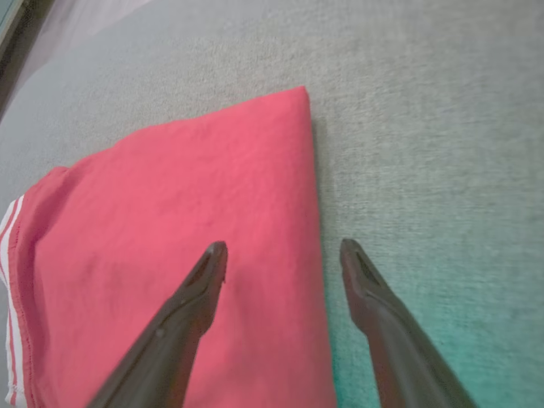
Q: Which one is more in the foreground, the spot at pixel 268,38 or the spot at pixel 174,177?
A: The spot at pixel 174,177
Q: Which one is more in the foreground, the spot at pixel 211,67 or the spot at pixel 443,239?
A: The spot at pixel 443,239
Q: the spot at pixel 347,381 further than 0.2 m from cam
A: No
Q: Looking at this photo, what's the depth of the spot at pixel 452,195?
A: 0.116 m
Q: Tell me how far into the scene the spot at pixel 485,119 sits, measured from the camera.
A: 0.120 m
